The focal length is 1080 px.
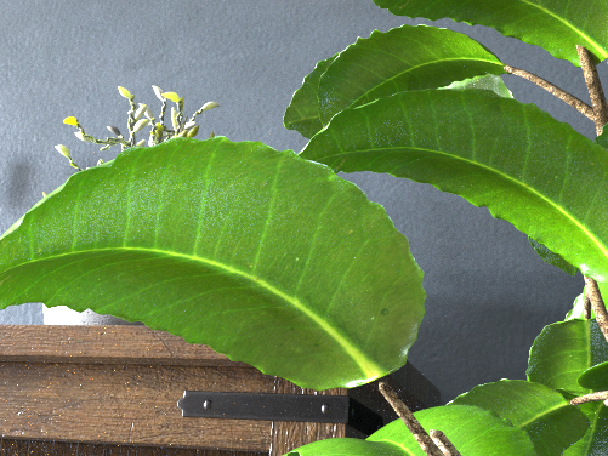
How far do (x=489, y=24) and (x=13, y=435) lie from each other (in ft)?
2.51

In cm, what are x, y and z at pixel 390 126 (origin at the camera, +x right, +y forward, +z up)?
(6, 76, 7)

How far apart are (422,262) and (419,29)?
704 millimetres

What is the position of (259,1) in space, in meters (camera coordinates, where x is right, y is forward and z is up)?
(-0.08, 1.91, 0.40)

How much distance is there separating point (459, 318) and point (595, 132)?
0.35m

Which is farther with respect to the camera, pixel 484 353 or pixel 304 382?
pixel 484 353

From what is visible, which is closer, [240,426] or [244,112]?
[240,426]

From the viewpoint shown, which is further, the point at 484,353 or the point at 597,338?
the point at 484,353

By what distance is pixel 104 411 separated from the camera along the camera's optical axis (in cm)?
130

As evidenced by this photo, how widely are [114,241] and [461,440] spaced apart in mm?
320

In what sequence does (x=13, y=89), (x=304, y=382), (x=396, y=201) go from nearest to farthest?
(x=304, y=382) → (x=396, y=201) → (x=13, y=89)

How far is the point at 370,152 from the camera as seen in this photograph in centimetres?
80

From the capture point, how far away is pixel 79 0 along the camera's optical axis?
6.65 feet

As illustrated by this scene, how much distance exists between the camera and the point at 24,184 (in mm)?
1938

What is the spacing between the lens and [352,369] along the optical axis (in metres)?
0.60

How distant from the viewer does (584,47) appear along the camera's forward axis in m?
0.96

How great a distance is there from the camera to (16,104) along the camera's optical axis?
78.6 inches

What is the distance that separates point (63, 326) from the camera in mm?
1298

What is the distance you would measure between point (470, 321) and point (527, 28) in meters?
0.73

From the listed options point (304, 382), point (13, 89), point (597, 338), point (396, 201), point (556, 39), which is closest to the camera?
point (304, 382)

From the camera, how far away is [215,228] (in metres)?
0.52

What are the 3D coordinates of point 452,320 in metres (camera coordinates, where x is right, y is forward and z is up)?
(0.22, 1.65, -0.14)

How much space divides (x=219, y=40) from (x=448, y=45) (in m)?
0.93
